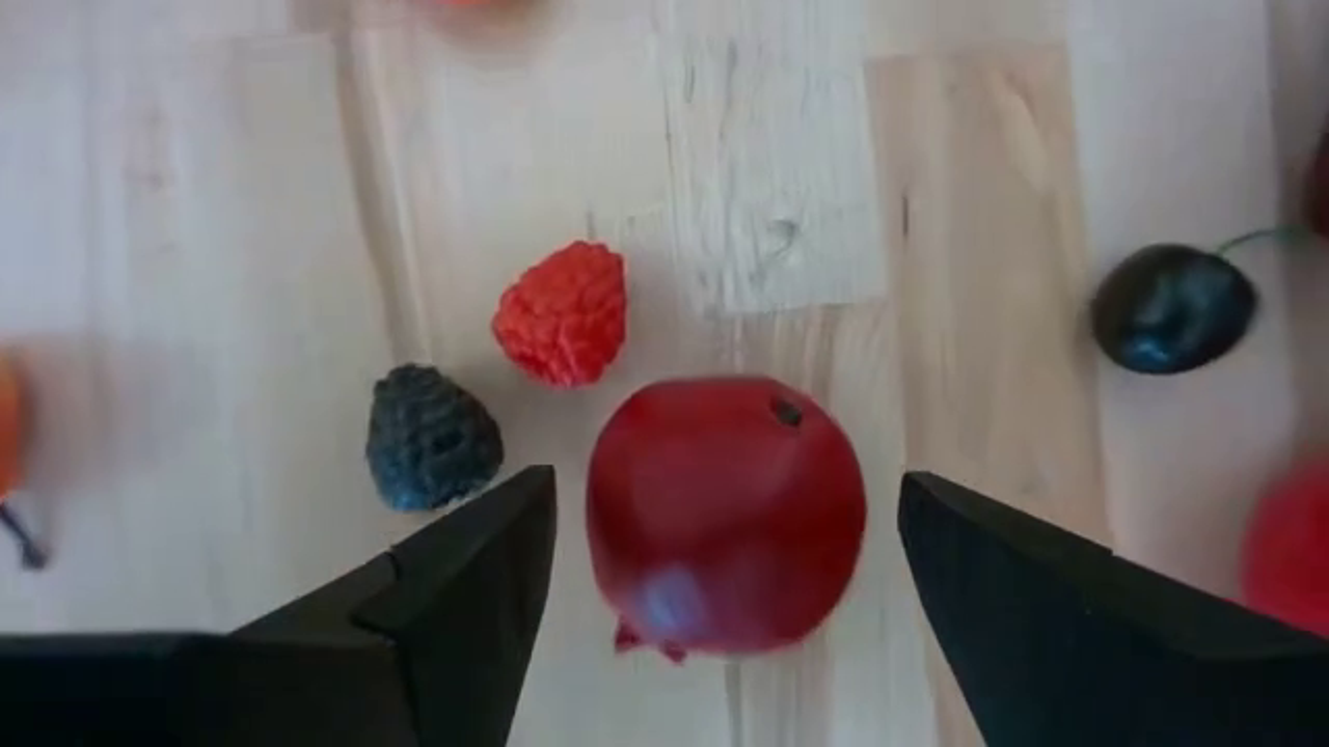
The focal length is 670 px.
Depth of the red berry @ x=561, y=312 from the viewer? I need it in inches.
Around 4.6 inches.
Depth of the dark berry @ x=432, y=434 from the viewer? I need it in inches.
Around 4.6 inches.
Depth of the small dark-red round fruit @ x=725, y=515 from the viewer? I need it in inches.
Around 3.7 inches.
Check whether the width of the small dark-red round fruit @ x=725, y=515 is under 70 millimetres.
yes
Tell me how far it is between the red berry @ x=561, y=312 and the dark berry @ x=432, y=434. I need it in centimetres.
They're about 3.1 centimetres apart.
